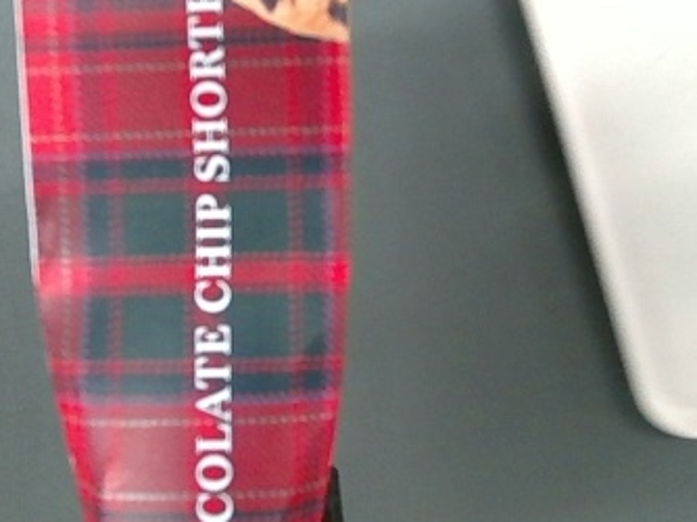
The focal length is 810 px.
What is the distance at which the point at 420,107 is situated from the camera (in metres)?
0.342

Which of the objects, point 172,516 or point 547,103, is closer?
point 172,516

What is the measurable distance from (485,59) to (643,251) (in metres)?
0.109

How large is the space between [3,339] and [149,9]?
0.313m

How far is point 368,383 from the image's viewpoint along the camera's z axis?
375mm

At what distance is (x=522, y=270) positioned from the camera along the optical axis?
0.365 meters

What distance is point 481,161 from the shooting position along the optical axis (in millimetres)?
350

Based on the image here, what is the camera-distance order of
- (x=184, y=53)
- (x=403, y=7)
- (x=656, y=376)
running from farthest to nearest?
(x=656, y=376) → (x=403, y=7) → (x=184, y=53)

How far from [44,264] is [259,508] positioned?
37mm

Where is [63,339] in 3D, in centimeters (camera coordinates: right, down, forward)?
(-3.2, 0.9, 8.8)

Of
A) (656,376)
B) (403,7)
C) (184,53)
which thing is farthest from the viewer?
(656,376)

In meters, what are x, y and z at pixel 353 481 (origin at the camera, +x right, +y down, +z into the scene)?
(0.002, 0.104, 0.387)

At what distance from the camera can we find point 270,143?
0.085 m

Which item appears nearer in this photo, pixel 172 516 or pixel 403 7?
pixel 172 516

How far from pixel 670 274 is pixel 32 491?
0.310 meters

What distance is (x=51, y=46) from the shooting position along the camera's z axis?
8.2 centimetres

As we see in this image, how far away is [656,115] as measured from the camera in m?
0.345

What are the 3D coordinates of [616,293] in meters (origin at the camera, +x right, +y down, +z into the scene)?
(0.117, 0.014, 0.364)

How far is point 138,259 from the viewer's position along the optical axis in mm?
86

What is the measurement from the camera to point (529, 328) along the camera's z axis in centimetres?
37.3

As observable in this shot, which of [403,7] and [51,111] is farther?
[403,7]

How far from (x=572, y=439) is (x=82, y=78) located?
0.349 meters

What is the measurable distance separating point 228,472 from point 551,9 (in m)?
0.286
